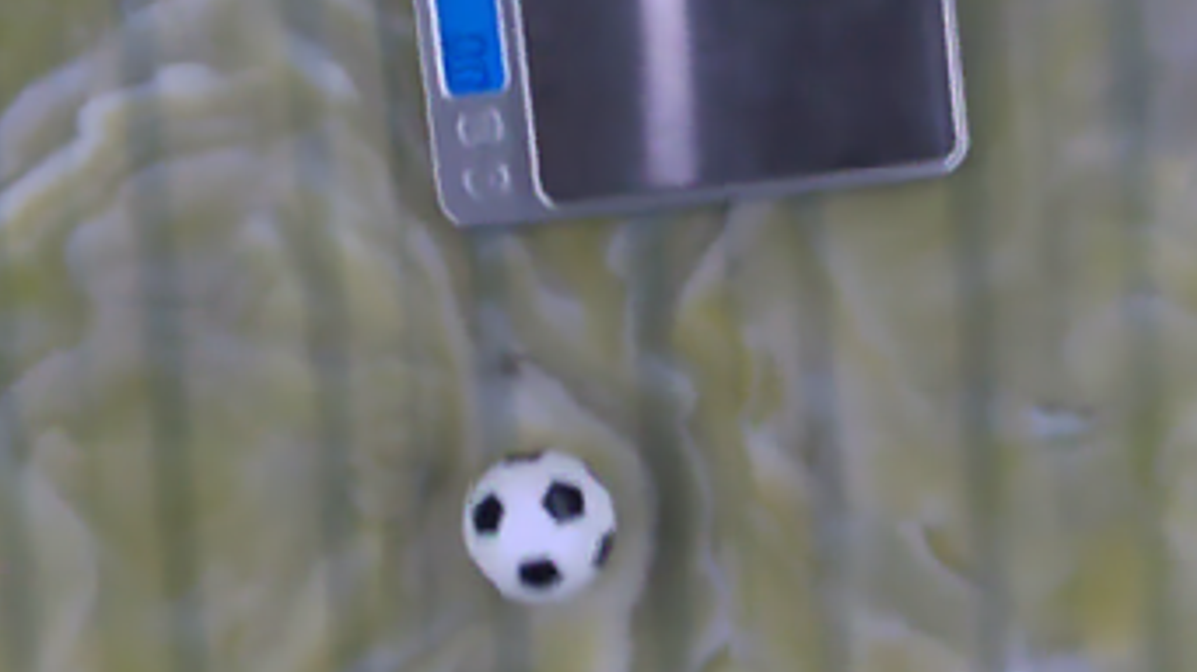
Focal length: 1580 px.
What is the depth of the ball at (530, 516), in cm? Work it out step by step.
Real size ≈ 3.5 cm
Endpoints: (486, 472), (592, 578)
Apparent size = √((592 − 486)² + (578 − 472)²) = 150 px
Depth = focal length × real size ÷ apparent size = 1580 × 3.5 ÷ 150 = 36.9 cm
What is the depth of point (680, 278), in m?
0.390
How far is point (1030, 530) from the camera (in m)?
0.393
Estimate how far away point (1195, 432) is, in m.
0.393
